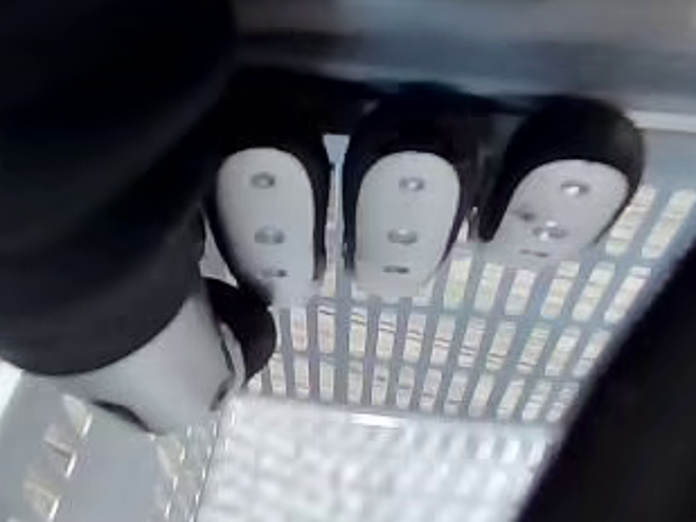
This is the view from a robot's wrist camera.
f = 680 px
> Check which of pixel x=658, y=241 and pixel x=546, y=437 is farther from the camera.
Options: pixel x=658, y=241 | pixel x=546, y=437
pixel x=546, y=437
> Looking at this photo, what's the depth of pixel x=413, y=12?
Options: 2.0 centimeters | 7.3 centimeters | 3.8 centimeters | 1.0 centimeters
7.3 centimeters
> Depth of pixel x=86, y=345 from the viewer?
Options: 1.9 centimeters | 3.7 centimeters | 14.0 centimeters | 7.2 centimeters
7.2 centimeters
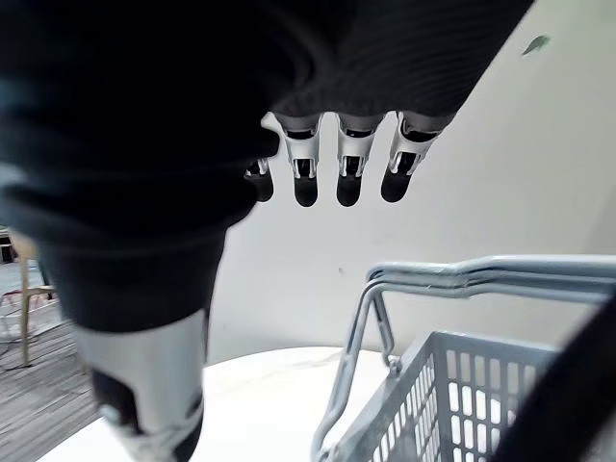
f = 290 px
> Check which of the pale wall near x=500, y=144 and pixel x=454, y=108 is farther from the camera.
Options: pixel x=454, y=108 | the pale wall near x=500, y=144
the pale wall near x=500, y=144
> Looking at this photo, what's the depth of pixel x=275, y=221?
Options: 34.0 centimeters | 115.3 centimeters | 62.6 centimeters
62.6 centimeters
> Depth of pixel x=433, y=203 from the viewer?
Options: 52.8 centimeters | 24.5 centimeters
52.8 centimeters
